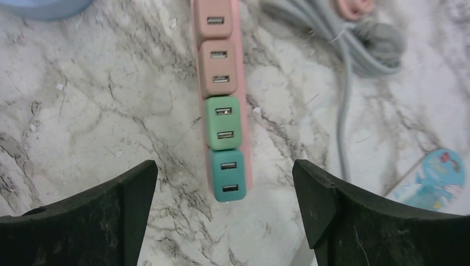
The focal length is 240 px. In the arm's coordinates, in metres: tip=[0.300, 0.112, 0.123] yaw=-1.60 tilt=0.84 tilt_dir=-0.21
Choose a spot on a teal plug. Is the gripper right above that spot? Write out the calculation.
Teal plug: pixel (227, 164)
Going straight down, the gripper lands at: (218, 156)
Error right in the image ≈ 0.007 m
Error up in the image ≈ -0.007 m
Image right, in the arm's axes = (cos(yaw), sin(yaw)) = (cos(-1.60), sin(-1.60)) = (-0.029, -1.000)
Image up, in the arm's axes = (-sin(yaw), cos(yaw)) = (1.000, -0.029)
Move = error right × image right + error up × image up = 0.007 × (-0.029, -1.000) + (-0.007) × (1.000, -0.029) = (-0.007, -0.007) m
New position = tip + move = (0.300, 0.112) + (-0.007, -0.007) = (0.293, 0.105) m
Length of the move = √((-0.007)² + (-0.007)²) = 0.010 m
Lined up (within 0.02 m)? 0.010 < 0.02, so yes
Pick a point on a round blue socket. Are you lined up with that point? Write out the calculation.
Round blue socket: pixel (46, 10)
Going straight down, the gripper lands at: (218, 156)
Error right in the image ≈ -0.137 m
Error up in the image ≈ 0.120 m
Image right, in the arm's axes = (cos(yaw), sin(yaw)) = (cos(-1.60), sin(-1.60)) = (-0.029, -1.000)
Image up, in the arm's axes = (-sin(yaw), cos(yaw)) = (1.000, -0.029)
Move = error right × image right + error up × image up = -0.137 × (-0.029, -1.000) + 0.120 × (1.000, -0.029) = (0.124, 0.134) m
New position = tip + move = (0.300, 0.112) + (0.124, 0.134) = (0.424, 0.246) m
Length of the move = √(0.124² + 0.134²) = 0.183 m
Lined up (within 0.02 m)? 0.183 ≥ 0.02, so no
